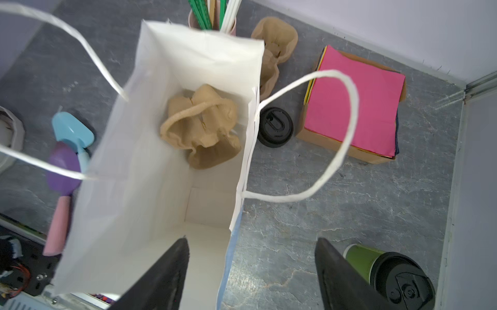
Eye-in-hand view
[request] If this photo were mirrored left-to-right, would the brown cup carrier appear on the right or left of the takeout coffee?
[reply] right
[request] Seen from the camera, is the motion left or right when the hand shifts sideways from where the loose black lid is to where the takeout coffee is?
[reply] right
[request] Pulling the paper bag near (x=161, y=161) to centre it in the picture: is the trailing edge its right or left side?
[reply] left
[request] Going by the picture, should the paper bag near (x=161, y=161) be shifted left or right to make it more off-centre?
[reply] left
